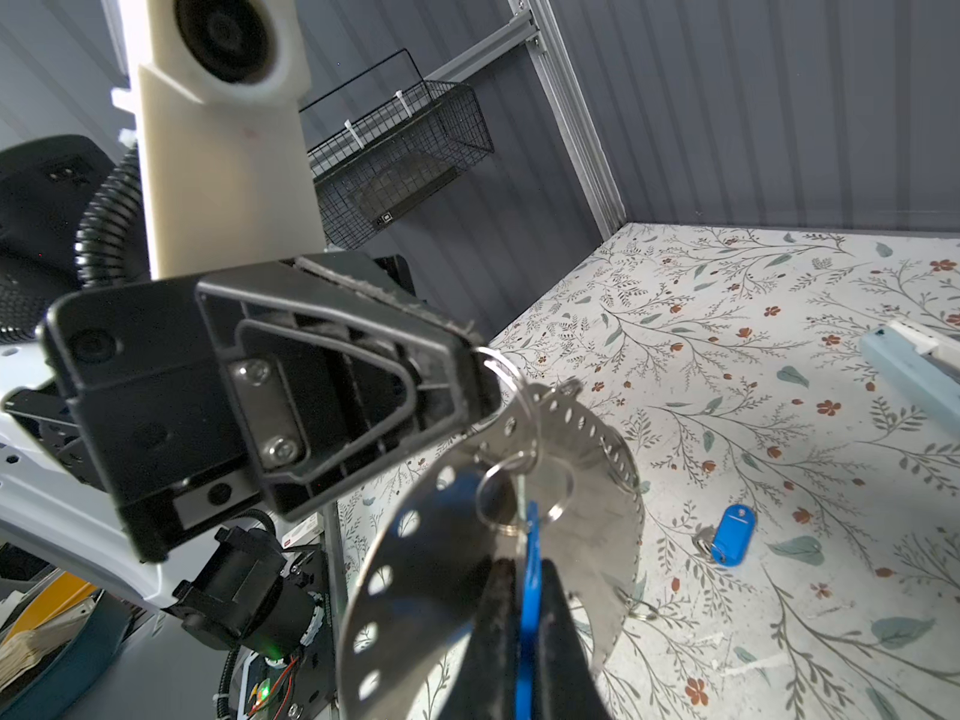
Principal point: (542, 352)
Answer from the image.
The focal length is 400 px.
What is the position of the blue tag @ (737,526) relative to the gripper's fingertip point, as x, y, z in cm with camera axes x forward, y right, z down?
21.9, 16.5, 7.7

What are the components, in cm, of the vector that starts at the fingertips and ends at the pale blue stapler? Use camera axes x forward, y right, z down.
19.6, 30.5, -3.2

